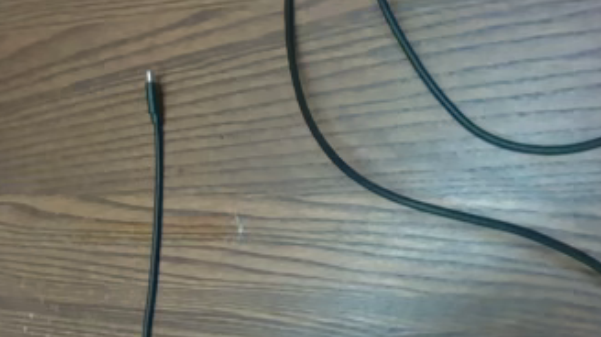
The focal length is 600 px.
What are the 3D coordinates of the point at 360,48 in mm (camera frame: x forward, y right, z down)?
(352, 34, -68)

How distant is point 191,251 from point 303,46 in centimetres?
14.3

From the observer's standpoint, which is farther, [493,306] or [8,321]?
[8,321]

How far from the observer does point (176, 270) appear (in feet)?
1.22

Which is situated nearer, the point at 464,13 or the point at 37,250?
the point at 464,13

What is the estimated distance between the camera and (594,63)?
31.3cm

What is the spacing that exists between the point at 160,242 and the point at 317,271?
0.11m

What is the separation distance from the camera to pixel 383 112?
0.34m

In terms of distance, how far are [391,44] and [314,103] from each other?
0.05 meters

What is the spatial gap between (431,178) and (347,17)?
0.350ft

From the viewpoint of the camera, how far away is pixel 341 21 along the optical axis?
357 mm

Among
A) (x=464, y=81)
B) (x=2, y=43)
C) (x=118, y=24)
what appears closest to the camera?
(x=464, y=81)

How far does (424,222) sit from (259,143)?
0.11 m

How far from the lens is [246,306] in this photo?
354mm

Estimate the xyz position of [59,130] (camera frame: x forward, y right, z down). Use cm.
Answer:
(41.2, -16.8, -2.6)

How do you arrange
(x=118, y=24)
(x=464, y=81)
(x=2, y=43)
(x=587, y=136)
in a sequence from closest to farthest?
(x=587, y=136) → (x=464, y=81) → (x=118, y=24) → (x=2, y=43)

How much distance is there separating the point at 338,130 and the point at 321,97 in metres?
0.02

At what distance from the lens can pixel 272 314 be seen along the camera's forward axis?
0.35 meters

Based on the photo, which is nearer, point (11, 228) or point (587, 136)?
point (587, 136)

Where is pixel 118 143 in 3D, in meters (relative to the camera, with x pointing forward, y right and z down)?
(0.395, -0.122, -0.016)

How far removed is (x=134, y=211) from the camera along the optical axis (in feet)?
1.26

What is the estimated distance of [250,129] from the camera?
1.203ft

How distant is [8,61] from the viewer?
1.420 ft
